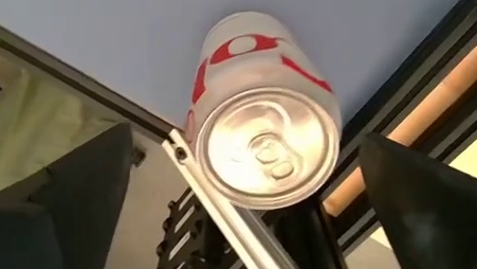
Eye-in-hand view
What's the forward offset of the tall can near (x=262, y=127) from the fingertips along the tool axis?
Approximately 0.021m.

